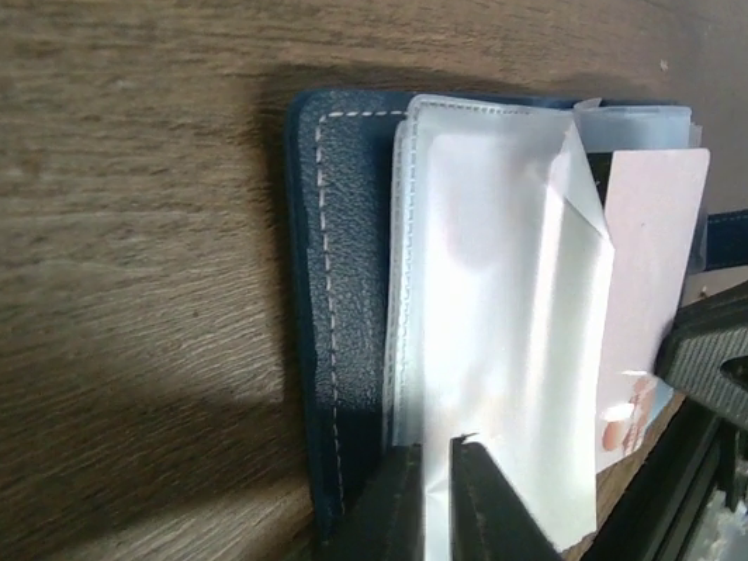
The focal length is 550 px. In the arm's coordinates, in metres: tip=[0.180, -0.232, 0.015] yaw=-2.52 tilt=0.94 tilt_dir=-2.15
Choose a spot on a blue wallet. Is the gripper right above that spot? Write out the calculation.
Blue wallet: pixel (338, 141)
Going straight down, the gripper lands at: (434, 476)
Gap right in the image: about -0.017 m
Gap up in the image: about 0.055 m
Image right, in the arm's axes = (cos(yaw), sin(yaw)) = (cos(-2.52), sin(-2.52)) = (-0.813, -0.582)
Image up, in the arm's axes = (-sin(yaw), cos(yaw)) = (0.582, -0.813)
Move = gap right * image right + gap up * image up = -0.017 * (-0.813, -0.582) + 0.055 * (0.582, -0.813) = (0.046, -0.035) m
New position = tip + move = (0.180, -0.232) + (0.046, -0.035) = (0.226, -0.267) m
Length of the move = sqrt(0.046^2 + (-0.035)^2) = 0.058 m
Lined up (within 0.02 m)? 0.058 >= 0.02, so no
